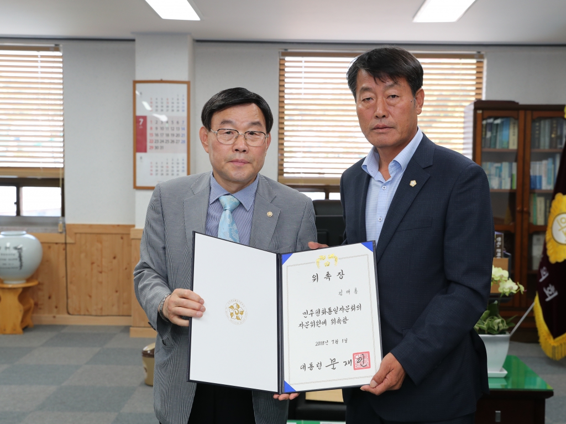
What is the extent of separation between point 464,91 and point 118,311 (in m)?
3.99

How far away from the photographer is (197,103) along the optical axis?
15.4 ft

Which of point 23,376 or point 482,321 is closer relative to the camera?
point 482,321

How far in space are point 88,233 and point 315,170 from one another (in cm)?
228

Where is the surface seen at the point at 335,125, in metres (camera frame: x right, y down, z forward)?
(0.52, -0.85, 4.77)

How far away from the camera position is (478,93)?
4.70 m

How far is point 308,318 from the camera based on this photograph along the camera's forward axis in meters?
1.23

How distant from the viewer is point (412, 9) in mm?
3555

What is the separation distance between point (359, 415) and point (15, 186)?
4.62 metres

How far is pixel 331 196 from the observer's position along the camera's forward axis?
4.81 meters

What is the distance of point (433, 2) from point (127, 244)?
11.2 feet

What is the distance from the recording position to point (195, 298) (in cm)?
119

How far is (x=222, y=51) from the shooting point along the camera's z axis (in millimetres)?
4662

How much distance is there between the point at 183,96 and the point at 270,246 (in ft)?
11.2

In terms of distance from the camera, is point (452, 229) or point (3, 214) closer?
point (452, 229)

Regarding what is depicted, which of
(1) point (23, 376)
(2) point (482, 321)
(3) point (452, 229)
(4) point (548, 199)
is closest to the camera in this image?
(3) point (452, 229)

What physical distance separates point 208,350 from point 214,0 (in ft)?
9.62

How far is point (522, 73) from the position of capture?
15.1 ft

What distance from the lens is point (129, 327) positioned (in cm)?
476

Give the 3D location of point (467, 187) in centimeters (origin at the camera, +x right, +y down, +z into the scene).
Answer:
(46, -6, 120)

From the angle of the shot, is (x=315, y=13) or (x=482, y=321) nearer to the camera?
(x=482, y=321)

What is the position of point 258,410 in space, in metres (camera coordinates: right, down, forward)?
(-0.07, 0.54, 1.33)

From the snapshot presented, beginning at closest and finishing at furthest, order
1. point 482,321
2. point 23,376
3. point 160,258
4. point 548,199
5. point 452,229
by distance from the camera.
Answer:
point 452,229 < point 160,258 < point 482,321 < point 23,376 < point 548,199
